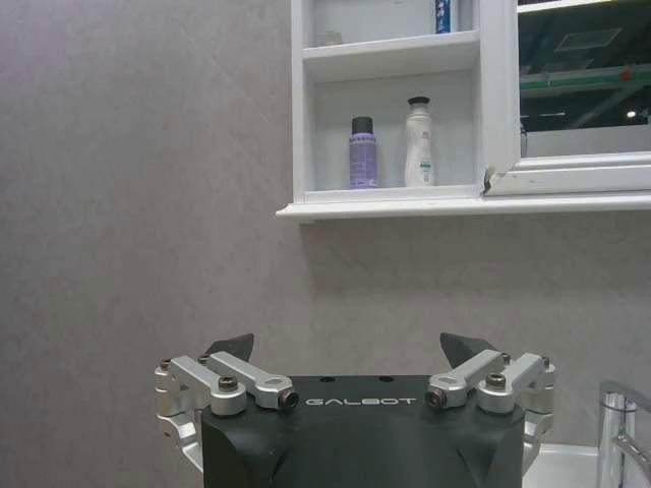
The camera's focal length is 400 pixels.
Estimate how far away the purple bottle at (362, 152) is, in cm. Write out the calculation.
Actual size: about 4.0 cm
Opposite edges: (350, 153), (376, 152)
Size in pixels = sqrt((376 - 350)^2 + (153 - 152)^2) = 26 px
Depth = focal length * actual size / size in pixels = 400 * 4.0 / 26 = 61.5 cm
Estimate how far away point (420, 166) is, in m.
0.611
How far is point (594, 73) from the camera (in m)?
0.547
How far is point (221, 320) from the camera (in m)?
0.743
